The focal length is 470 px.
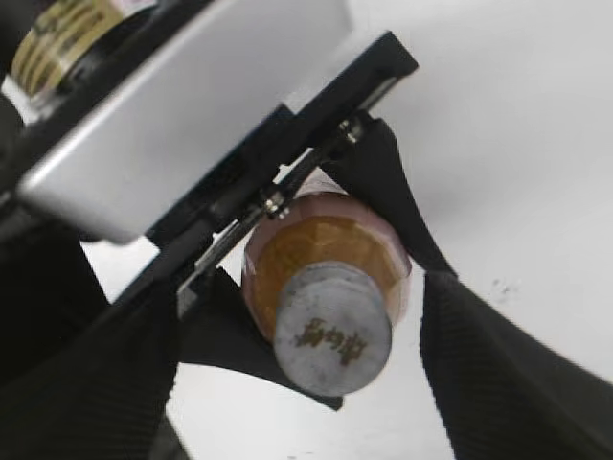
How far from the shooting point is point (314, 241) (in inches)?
5.77

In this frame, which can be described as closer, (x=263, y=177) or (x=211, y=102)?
(x=211, y=102)

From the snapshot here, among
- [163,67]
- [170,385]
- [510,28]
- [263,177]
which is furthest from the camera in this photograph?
[510,28]

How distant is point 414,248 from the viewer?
175 millimetres

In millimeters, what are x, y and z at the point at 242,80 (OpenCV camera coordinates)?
(-12, -24, 84)

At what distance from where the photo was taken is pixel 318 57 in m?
0.09

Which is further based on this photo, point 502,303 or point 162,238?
point 502,303

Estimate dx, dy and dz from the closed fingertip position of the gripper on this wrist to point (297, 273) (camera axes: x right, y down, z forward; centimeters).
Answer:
(-0.2, -0.9, 0.4)

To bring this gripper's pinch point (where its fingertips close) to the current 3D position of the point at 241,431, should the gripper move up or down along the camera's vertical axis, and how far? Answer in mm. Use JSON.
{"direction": "down", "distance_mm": 131}

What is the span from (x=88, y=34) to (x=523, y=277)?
0.30 metres

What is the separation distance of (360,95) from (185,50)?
96 mm

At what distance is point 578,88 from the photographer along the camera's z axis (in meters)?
0.32

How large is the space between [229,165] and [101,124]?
0.185ft

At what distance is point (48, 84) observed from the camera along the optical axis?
135mm

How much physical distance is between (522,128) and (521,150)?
0.049 feet

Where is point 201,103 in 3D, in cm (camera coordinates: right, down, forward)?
(-1.9, -1.9, 8.2)

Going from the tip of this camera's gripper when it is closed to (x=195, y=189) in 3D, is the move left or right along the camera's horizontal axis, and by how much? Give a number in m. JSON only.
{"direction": "left", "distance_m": 0.030}

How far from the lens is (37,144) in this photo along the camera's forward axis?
3.08 inches

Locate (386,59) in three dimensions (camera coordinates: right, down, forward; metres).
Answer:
(0.027, -0.054, 0.167)

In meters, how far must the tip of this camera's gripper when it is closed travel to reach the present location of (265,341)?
0.05

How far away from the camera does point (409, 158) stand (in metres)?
0.32

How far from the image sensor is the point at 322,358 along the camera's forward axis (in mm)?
111

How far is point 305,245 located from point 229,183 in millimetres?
32

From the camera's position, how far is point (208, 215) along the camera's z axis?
0.14m

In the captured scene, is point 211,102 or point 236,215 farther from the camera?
point 236,215

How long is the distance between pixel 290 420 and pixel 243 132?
11.73 inches

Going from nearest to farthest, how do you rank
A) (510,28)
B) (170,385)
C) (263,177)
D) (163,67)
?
(163,67) → (170,385) → (263,177) → (510,28)
